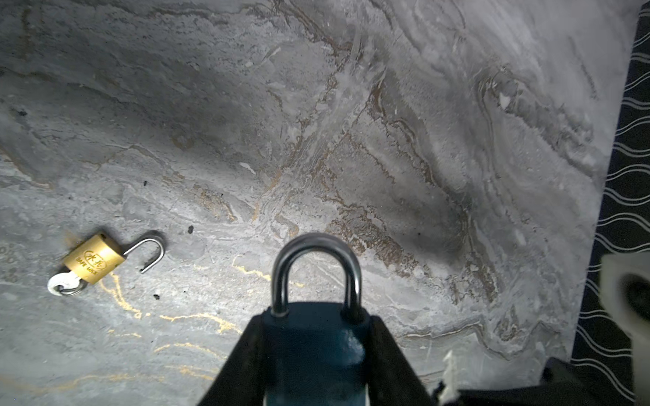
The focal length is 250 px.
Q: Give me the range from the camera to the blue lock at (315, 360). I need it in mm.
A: I'd say 84 mm.
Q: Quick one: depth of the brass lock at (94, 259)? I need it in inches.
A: 6.4 in or so.
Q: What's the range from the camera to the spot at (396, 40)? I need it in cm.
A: The camera is 24.6 cm from the spot at (396, 40).
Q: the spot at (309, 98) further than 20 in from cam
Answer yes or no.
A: No
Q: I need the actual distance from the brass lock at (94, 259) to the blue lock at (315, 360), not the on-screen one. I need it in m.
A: approx 0.170 m
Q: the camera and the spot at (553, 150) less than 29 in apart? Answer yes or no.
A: Yes
